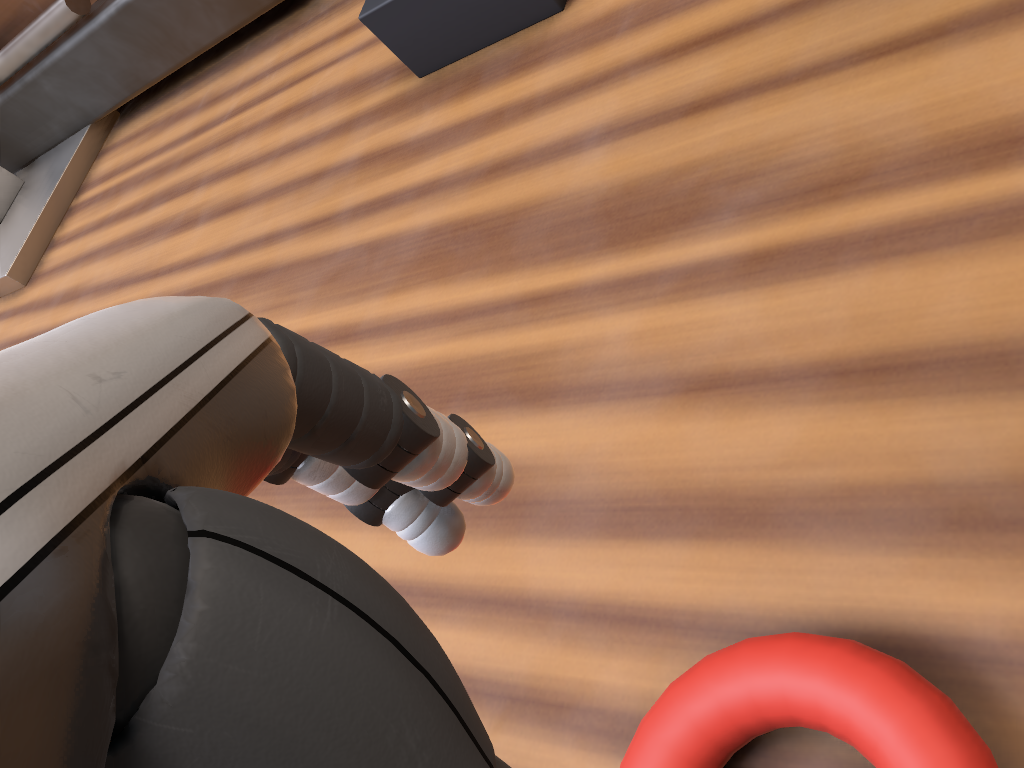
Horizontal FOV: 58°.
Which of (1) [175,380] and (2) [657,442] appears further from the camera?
(2) [657,442]

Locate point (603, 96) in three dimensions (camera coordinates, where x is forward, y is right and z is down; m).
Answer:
(0.490, 0.048, -0.152)

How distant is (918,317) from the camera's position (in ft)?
1.01

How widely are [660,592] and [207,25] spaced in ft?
2.67

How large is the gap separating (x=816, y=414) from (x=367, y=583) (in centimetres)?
25.3

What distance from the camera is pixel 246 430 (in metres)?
0.11

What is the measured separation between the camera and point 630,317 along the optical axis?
1.301ft

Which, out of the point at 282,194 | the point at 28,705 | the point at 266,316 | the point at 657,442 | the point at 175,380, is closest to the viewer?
the point at 28,705

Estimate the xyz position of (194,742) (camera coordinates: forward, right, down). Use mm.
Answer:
(78, -27, 30)

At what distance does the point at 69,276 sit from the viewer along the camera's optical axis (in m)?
0.97

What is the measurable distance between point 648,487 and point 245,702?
278mm

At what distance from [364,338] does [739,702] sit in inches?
12.90

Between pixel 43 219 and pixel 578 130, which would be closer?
pixel 578 130

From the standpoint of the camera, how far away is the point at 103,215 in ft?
3.26

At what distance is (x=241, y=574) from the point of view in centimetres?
8.2

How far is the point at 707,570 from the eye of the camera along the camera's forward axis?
31.4 centimetres

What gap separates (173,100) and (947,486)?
97.6 cm

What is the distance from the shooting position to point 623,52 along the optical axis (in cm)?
49.8

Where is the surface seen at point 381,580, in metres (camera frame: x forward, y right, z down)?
(0.095, -0.013, 0.020)

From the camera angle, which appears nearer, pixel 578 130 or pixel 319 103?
pixel 578 130

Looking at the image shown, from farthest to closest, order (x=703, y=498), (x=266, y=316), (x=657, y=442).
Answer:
(x=266, y=316)
(x=657, y=442)
(x=703, y=498)

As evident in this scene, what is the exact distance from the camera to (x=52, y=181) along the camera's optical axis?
3.655ft

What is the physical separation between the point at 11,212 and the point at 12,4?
0.825 ft
